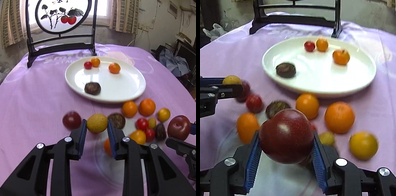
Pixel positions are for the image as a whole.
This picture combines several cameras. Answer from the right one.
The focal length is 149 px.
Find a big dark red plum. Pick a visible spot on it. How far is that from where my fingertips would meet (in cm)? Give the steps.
Where the fingertips would meet: at (287, 137), depth ≈ 12.9 cm
Big dark red plum: at (286, 136), depth ≈ 9.4 cm
Forward = object depth − fingertip depth = 9.4 − 12.9 = -3.5 cm
Right of the fingertips ≈ -0.1 cm
Down from the fingertips ≈ -1.1 cm
Total distance = √(forward² + right² + down²) = √((-3.5)² + (-0.1)² + (-1.1)²) = 3.7 cm
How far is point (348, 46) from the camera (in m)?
0.368
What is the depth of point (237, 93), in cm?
18.8
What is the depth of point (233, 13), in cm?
137.0
